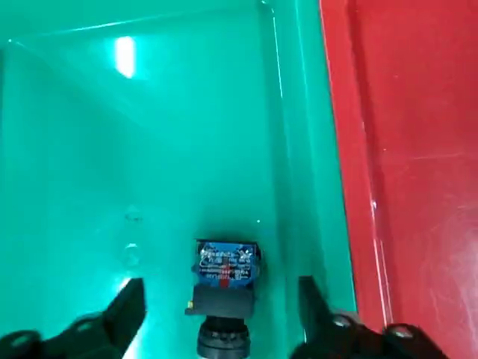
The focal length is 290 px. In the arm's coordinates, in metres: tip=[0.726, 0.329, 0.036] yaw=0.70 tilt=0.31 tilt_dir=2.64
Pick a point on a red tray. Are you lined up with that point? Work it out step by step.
Red tray: at (402, 56)
Where the gripper would land: (224, 282)
Offset right in the picture ≈ 0.114 m
Offset up in the picture ≈ 0.139 m
Picture right, in the arm's axes = (cos(yaw), sin(yaw)) = (cos(0.70), sin(0.70)) = (0.765, 0.644)
Picture up, in the arm's axes = (-sin(yaw), cos(yaw)) = (-0.644, 0.765)
Move = offset right · picture right + offset up · picture up = 0.114 · (0.765, 0.644) + 0.139 · (-0.644, 0.765) = (-0.002, 0.180) m
New position = tip + move = (0.726, 0.329) + (-0.002, 0.180) = (0.724, 0.509) m
Length of the move = √((-0.002)² + 0.180²) = 0.180 m
Lined up (within 0.02 m)? 0.180 ≥ 0.02, so no
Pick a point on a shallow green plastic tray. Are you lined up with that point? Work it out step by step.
Shallow green plastic tray: at (166, 123)
Where the gripper would land: (224, 282)
Offset right in the picture ≈ -0.044 m
Offset up in the picture ≈ 0.101 m
Picture right, in the arm's axes = (cos(yaw), sin(yaw)) = (cos(0.70), sin(0.70)) = (0.765, 0.644)
Picture up, in the arm's axes = (-sin(yaw), cos(yaw)) = (-0.644, 0.765)
Move = offset right · picture right + offset up · picture up = -0.044 · (0.765, 0.644) + 0.101 · (-0.644, 0.765) = (-0.099, 0.049) m
New position = tip + move = (0.726, 0.329) + (-0.099, 0.049) = (0.627, 0.378) m
Length of the move = √((-0.099)² + 0.049²) = 0.110 m
Lined up (within 0.02 m)? 0.110 ≥ 0.02, so no
